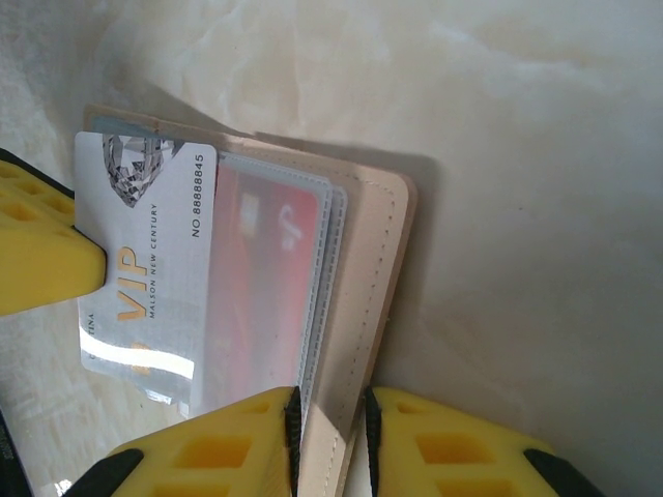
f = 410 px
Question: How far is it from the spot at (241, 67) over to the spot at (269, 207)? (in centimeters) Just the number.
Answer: 4.6

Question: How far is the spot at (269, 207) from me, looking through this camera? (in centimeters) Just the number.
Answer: 10.1

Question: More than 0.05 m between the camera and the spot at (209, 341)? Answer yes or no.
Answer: Yes.

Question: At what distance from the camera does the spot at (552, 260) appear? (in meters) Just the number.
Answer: 0.069

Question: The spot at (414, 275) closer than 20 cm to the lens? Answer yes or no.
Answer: Yes.

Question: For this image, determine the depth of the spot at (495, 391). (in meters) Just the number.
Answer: 0.077

